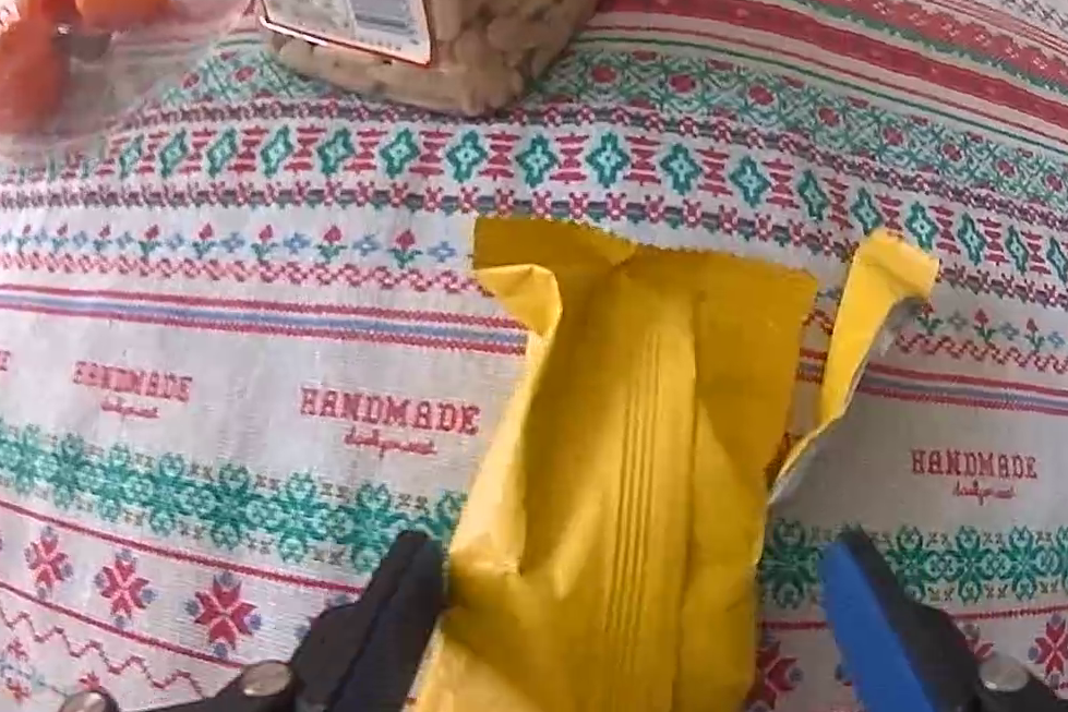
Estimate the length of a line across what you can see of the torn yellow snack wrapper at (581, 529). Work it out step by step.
True size ≈ 5.1 cm
Edge pixels: (464, 510), (758, 558)
Size in the image = √((758 − 464)² + (558 − 510)²) = 298 px
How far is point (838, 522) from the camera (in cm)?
14.0
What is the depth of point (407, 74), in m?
0.151
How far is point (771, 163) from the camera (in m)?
0.165
